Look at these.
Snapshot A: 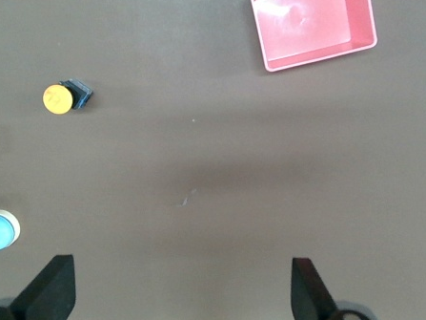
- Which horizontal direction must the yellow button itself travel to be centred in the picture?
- Right.
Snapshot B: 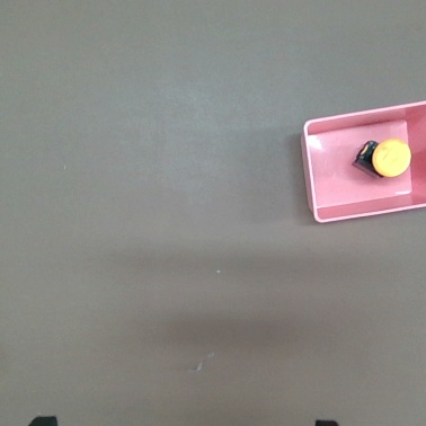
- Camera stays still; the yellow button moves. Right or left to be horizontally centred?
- Left.
